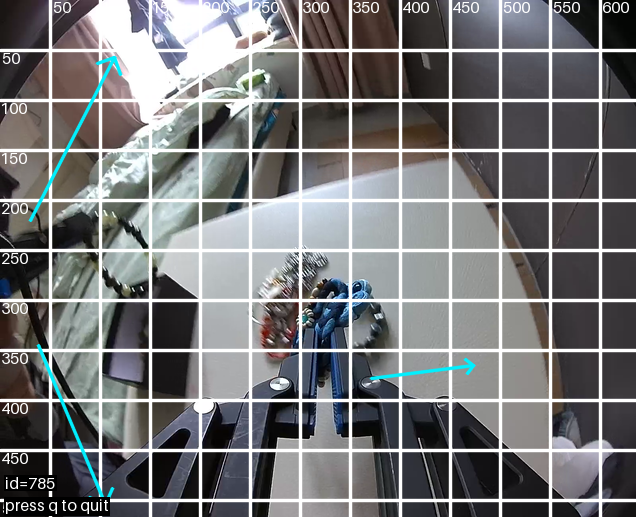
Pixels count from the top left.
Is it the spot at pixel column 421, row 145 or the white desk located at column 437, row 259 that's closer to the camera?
white desk located at column 437, row 259

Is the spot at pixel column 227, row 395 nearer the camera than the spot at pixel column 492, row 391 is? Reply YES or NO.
NO

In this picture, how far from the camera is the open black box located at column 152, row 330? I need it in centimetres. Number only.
18.3

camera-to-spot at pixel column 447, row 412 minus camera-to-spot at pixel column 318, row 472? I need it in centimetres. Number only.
-7.5

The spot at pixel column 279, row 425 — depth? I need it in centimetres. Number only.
6.4

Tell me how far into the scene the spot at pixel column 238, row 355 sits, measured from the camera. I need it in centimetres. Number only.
20.4

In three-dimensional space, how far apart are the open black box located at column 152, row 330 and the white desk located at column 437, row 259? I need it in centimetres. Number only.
26.0

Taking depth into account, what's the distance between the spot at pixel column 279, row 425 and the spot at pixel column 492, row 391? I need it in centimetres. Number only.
14.2

